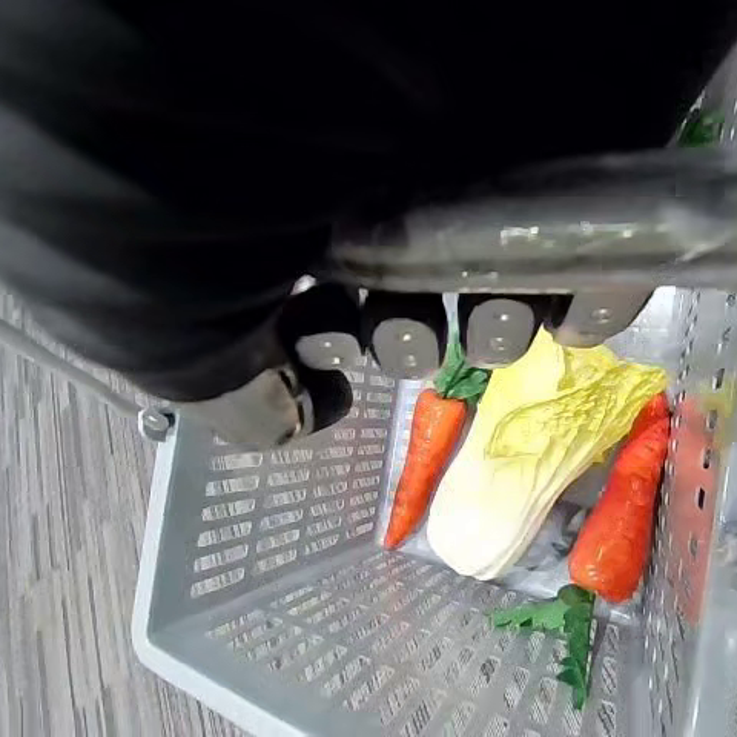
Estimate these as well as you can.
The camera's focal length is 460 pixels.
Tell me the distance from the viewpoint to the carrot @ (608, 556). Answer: about 29.0 centimetres
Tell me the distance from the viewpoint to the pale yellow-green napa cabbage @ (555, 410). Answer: about 29.9 centimetres
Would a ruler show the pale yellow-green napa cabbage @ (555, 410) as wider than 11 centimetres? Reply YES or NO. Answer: NO
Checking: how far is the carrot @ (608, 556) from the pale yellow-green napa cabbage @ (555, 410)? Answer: about 9.6 centimetres
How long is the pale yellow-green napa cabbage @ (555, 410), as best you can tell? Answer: about 18.5 centimetres
